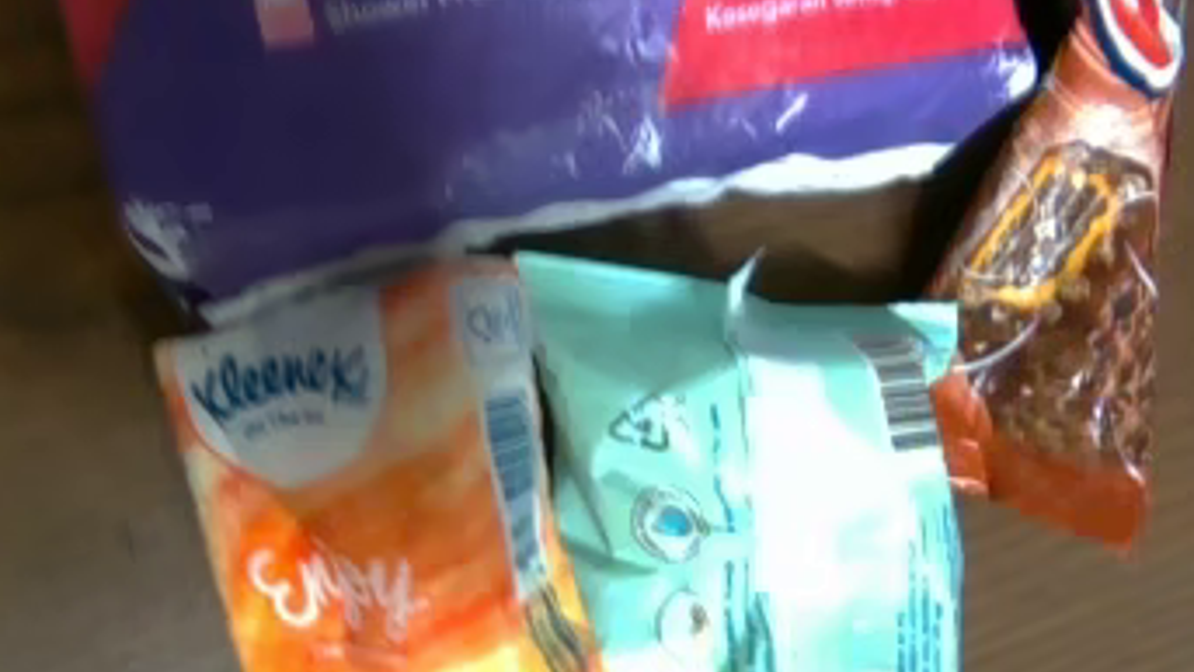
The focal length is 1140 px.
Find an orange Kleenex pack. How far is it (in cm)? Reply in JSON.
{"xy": [349, 402], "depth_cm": 15.5}
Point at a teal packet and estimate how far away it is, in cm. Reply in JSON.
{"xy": [753, 485], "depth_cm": 17.5}
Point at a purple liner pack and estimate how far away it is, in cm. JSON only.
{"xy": [436, 43], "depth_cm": 14.1}
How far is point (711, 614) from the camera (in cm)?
18.1
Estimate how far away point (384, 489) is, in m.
0.15
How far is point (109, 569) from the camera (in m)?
0.19
